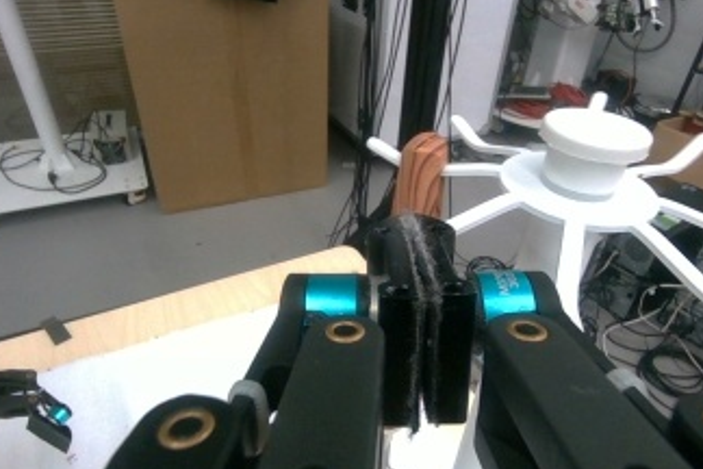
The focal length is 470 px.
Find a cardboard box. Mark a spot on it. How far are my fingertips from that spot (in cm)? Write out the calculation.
Where the fingertips would meet: pixel (396, 265), depth ~ 11.2 cm
Cardboard box: pixel (222, 85), depth ~ 173.4 cm
Forward = object depth - fingertip depth = 173.4 - 11.2 = 162.2 cm
Right of the fingertips ~ -51.1 cm
Down from the fingertips ~ -56.6 cm
Total distance = sqrt(forward**2 + right**2 + down**2) = sqrt(162.2**2 + (-51.1)**2 + (-56.6)**2) = 179.2 cm
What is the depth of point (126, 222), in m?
1.866
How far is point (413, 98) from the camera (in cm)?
133.8
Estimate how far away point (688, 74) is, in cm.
242.1
